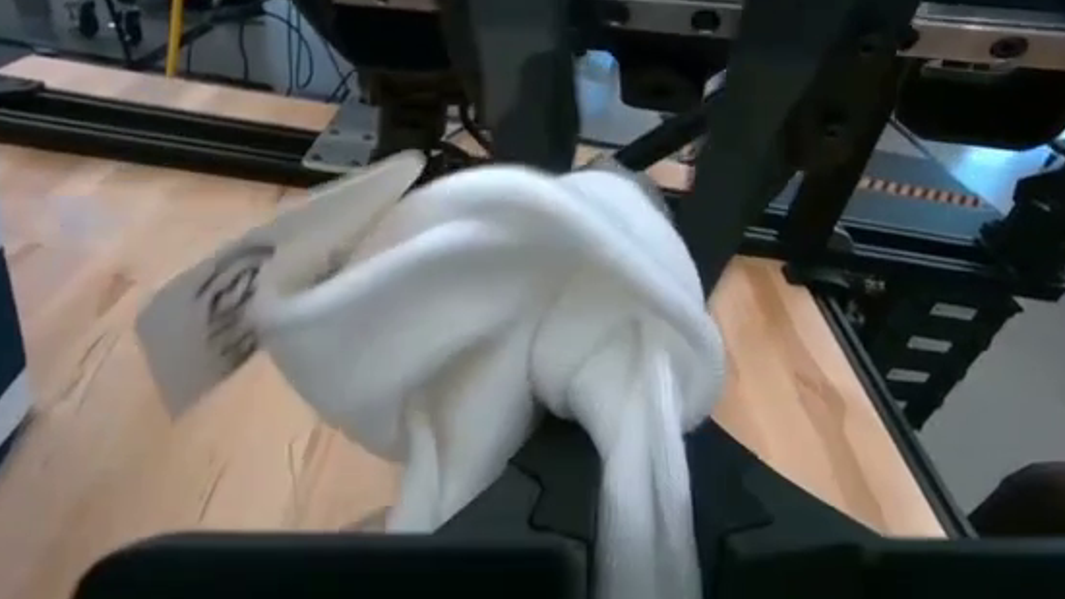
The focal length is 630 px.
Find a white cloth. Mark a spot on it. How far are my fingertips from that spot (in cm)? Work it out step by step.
Where the fingertips would meet: pixel (619, 412), depth ≈ 11.0 cm
White cloth: pixel (510, 297), depth ≈ 9.7 cm
Forward = object depth - fingertip depth = 9.7 - 11.0 = -1.3 cm
Right of the fingertips ≈ -1.8 cm
Down from the fingertips ≈ -2.0 cm
Distance = √(forward² + right² + down²) = √((-1.3)² + (-1.8)² + (-2.0)²) = 3.0 cm
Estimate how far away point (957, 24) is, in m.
0.127
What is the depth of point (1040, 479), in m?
0.688
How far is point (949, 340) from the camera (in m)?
0.622
